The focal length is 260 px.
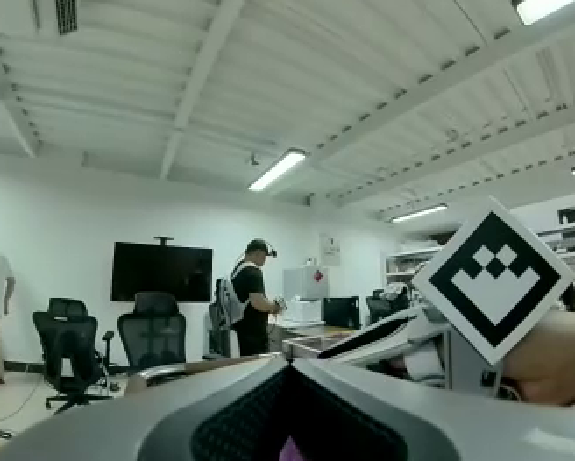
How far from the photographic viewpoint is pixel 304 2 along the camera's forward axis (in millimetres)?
1570

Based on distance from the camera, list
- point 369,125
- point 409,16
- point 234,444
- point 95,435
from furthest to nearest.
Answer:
1. point 369,125
2. point 409,16
3. point 234,444
4. point 95,435

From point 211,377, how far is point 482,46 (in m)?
2.97

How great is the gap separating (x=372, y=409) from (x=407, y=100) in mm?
3017

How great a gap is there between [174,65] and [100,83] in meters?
0.85

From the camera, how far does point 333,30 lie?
1804 mm

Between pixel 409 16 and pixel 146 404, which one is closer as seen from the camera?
pixel 146 404

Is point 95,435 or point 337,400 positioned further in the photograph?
point 337,400

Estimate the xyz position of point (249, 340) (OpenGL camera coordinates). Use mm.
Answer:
(-360, -1060, -2408)

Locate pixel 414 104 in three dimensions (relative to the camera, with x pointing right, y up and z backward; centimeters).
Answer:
(129.8, 128.3, -237.7)

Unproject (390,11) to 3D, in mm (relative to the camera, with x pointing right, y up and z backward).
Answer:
(793, 1685, -1593)

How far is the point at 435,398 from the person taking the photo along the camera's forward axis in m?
0.07

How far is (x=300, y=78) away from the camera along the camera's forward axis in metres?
2.30

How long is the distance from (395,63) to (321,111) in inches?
36.78

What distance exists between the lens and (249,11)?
1.64m

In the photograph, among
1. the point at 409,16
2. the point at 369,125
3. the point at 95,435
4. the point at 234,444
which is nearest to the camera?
the point at 95,435

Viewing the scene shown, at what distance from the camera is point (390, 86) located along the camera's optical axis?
93.58 inches

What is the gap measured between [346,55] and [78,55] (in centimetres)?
246.8

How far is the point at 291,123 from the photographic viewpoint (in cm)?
296.1

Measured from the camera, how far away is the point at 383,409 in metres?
0.07

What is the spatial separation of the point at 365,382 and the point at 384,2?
7.804 ft

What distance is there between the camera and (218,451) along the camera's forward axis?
2.47 inches

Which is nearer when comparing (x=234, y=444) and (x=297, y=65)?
(x=234, y=444)
